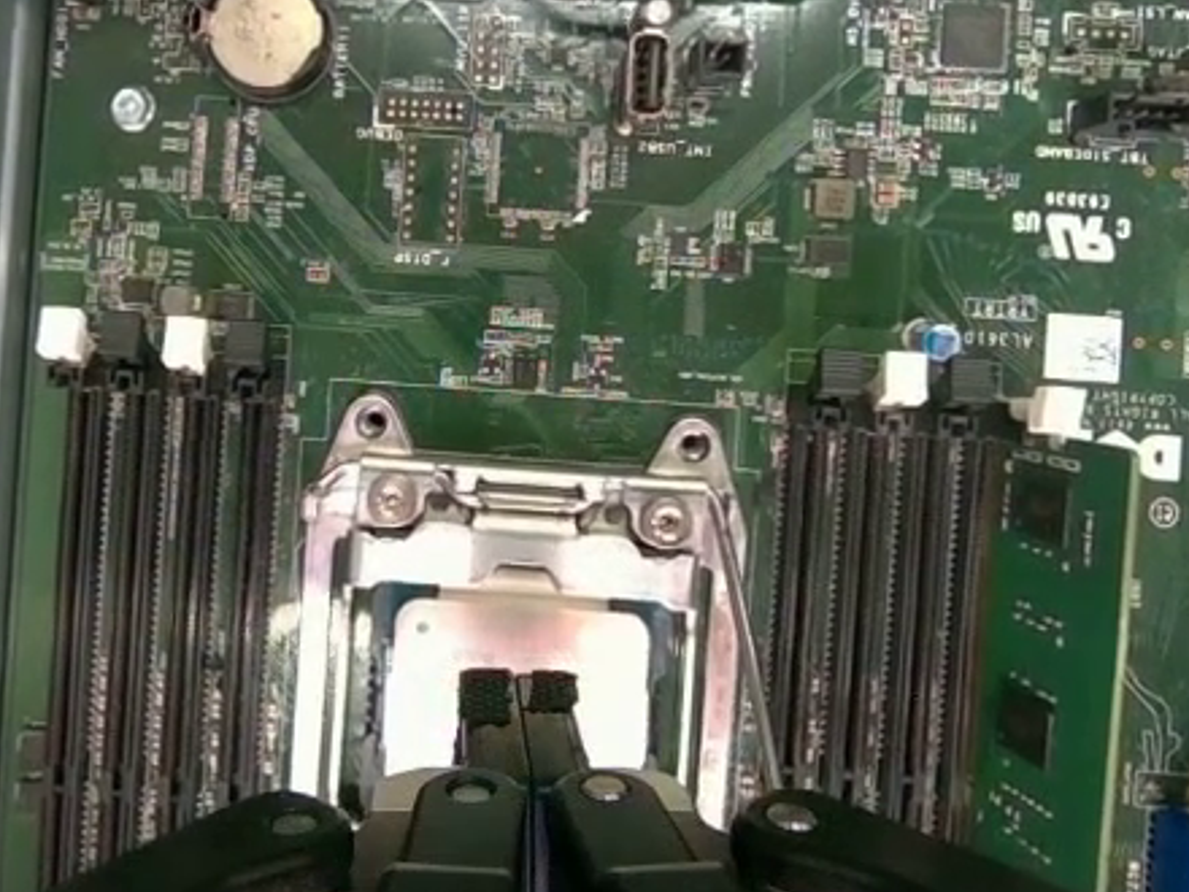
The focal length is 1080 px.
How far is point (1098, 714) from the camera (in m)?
0.15
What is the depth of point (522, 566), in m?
0.18
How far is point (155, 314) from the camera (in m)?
0.19
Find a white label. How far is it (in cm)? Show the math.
Position in the image: (1082, 344)
Endpoints: (1044, 348), (1120, 348)
Span in the image = 1120 - 1044 = 76 px
True span: about 1.3 cm
Distance from the camera = focal length * true span / span in the image = 1080 * 1.3 / 76 = 18.5 cm
